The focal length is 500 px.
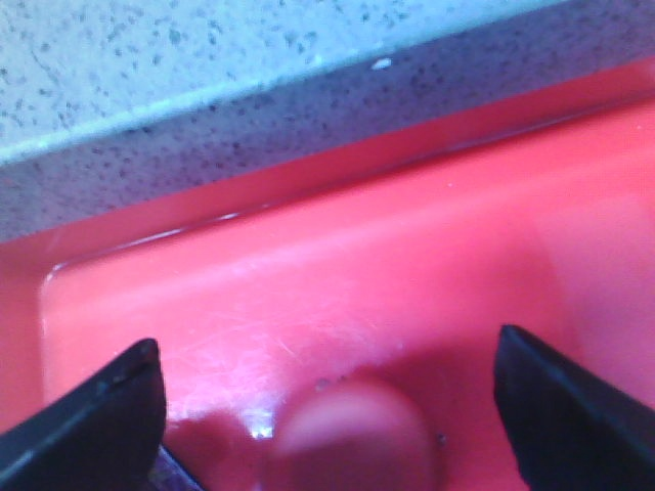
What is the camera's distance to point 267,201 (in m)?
0.19

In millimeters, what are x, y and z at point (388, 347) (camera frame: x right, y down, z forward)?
(23, 41, 181)

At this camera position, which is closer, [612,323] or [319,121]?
[319,121]

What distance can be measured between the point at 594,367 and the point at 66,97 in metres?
0.17

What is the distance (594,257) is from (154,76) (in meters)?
0.15

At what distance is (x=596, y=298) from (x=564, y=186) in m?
0.04

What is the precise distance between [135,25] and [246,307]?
0.11 metres

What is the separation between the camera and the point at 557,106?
174 millimetres

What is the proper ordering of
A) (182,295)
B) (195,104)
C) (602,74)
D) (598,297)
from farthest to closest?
(182,295), (598,297), (602,74), (195,104)

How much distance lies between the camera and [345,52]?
0.11 metres

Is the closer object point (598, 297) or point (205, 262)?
point (598, 297)

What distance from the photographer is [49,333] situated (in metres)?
0.20

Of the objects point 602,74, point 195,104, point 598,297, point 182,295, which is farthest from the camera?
point 182,295

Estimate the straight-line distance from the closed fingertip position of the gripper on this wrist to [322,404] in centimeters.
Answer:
6.8

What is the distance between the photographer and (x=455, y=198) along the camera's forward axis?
0.19 metres

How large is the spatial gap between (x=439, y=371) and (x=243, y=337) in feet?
0.24

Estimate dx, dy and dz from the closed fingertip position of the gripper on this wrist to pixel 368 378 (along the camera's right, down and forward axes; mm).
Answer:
(13, 19, 62)

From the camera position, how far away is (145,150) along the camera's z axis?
12.6 centimetres

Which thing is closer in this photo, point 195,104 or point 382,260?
point 195,104

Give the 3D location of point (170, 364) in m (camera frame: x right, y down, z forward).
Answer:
(-0.058, 0.049, 0.190)

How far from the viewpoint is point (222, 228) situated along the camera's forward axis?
0.659 ft

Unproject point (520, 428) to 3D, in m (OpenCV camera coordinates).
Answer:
(0.040, 0.039, 0.103)

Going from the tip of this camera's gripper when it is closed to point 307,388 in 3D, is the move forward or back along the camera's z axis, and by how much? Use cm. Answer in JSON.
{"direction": "forward", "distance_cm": 6.5}

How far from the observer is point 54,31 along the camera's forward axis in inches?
4.81

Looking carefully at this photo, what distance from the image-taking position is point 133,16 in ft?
0.39

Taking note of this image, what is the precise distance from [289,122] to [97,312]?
123mm

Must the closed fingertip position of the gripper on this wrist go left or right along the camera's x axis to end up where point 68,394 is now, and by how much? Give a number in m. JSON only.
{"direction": "left", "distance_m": 0.048}
